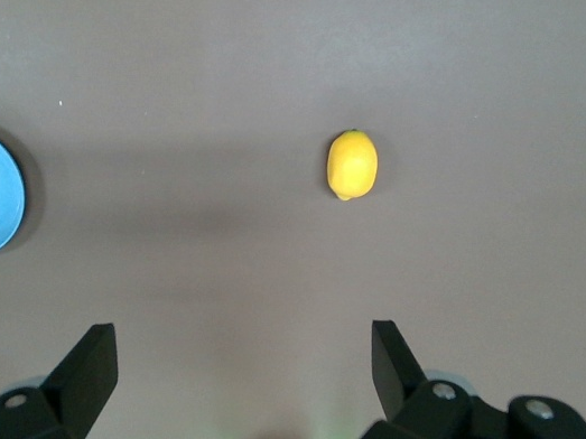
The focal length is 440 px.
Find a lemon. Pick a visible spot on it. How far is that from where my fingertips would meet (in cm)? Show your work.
Where the fingertips would meet: pixel (244, 329), depth ≈ 16.4 cm
Lemon: pixel (353, 153), depth ≈ 53.0 cm
Forward = object depth − fingertip depth = 53.0 − 16.4 = 36.6 cm
Right of the fingertips ≈ 10.9 cm
Down from the fingertips ≈ -8.2 cm
Straight-line distance = √(forward² + right² + down²) = √(36.6² + 10.9² + (-8.2)²) = 39.1 cm
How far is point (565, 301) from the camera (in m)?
0.620
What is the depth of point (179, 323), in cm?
64.9
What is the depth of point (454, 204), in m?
0.597
